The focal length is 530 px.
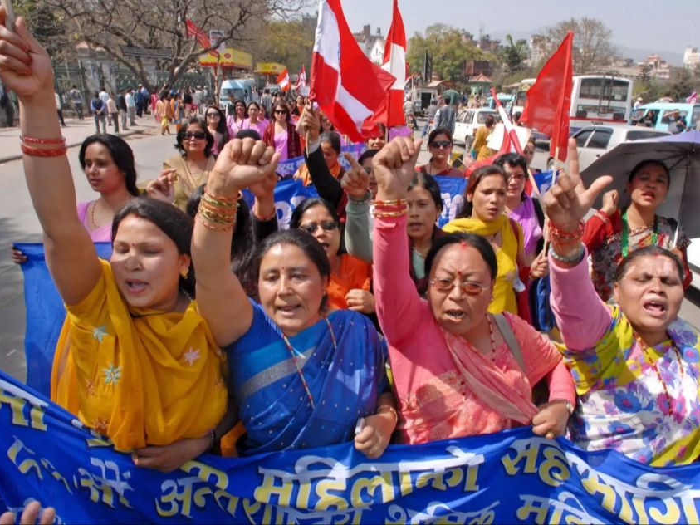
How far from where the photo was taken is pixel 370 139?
5126mm

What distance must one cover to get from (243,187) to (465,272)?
2.49 ft

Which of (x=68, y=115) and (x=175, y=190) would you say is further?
(x=68, y=115)

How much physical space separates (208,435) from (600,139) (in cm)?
1263

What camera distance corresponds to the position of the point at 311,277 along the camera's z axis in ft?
5.66

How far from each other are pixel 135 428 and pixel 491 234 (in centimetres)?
207

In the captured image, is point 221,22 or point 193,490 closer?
point 193,490

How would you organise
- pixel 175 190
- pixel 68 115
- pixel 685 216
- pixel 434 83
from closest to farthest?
pixel 685 216
pixel 175 190
pixel 68 115
pixel 434 83

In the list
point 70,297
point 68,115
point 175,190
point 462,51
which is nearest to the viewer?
point 70,297

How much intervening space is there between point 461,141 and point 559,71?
18239 mm

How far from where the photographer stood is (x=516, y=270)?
2860mm

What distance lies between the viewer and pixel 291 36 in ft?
204

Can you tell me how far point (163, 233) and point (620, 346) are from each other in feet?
4.96

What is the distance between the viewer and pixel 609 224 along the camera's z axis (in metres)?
2.80

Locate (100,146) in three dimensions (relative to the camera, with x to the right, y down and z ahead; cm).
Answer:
(-136, -63, 292)

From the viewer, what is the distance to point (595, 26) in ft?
144

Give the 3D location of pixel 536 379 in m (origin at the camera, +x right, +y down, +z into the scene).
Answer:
(0.66, 0.41, 1.87)

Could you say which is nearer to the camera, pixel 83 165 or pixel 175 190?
pixel 83 165

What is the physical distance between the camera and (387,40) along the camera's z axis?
5014 mm

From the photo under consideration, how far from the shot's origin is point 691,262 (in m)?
5.53

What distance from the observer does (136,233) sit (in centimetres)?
161

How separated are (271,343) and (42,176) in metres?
0.77

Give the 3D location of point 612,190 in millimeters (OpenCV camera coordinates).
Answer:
(1418, -388, 2832)
